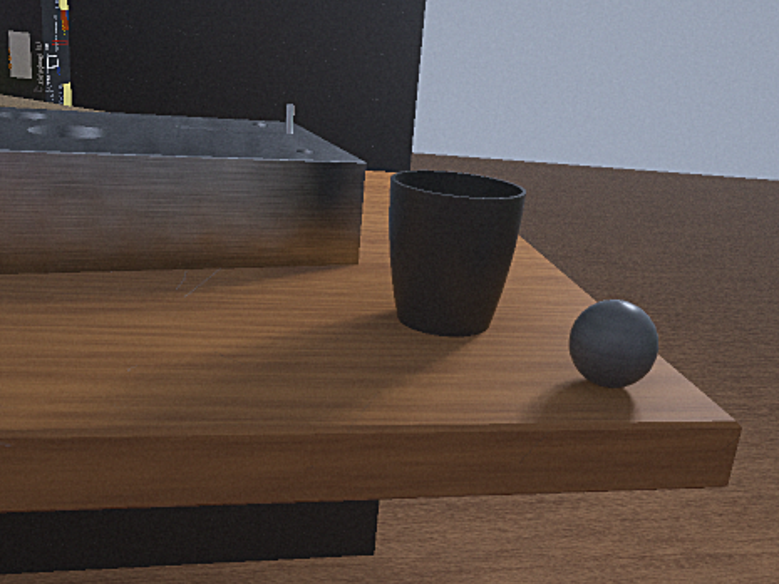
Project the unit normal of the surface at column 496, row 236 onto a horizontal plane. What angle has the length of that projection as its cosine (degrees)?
4 degrees
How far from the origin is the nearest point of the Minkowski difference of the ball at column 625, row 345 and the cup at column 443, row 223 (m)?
0.04 m
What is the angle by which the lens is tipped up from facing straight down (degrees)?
72 degrees
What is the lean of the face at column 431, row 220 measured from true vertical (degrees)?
3 degrees
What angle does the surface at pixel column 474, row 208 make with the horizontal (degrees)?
90 degrees
